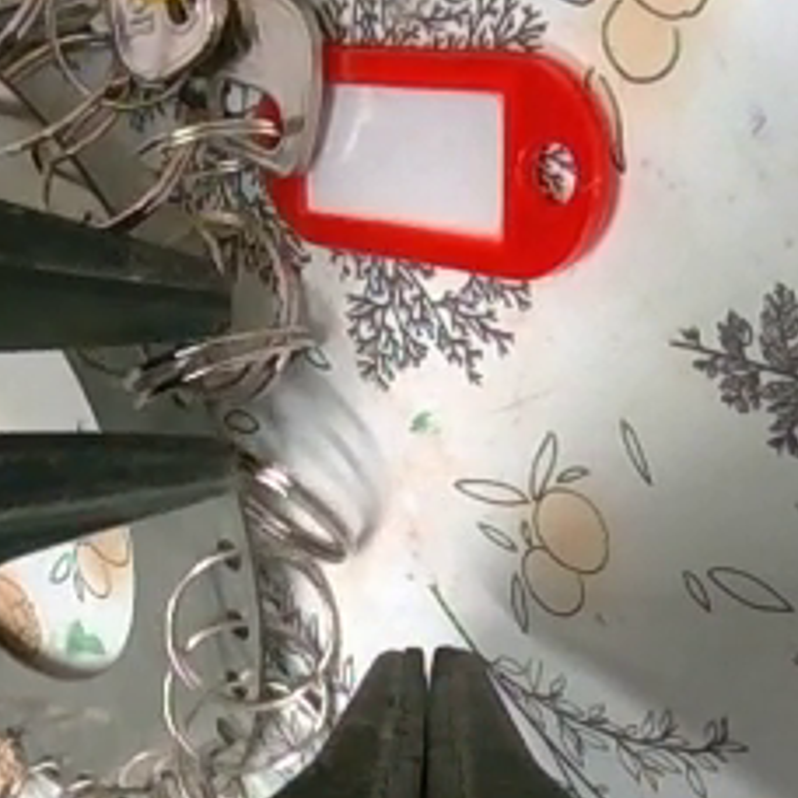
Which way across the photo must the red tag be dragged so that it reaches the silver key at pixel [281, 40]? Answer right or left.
left
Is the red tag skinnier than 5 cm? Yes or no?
yes
